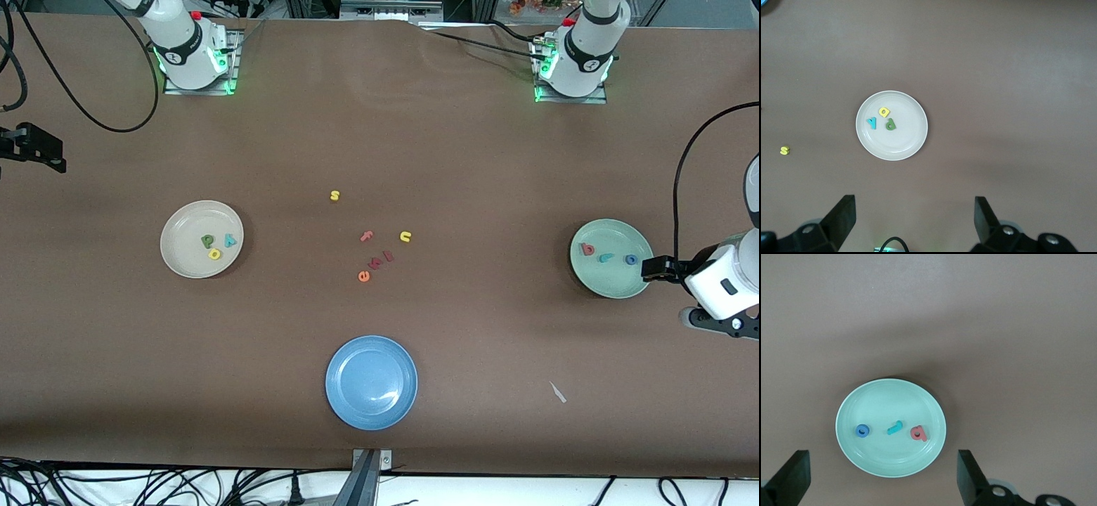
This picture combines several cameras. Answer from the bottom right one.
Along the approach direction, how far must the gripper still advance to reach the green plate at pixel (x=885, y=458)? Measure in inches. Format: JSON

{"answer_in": 12.0}

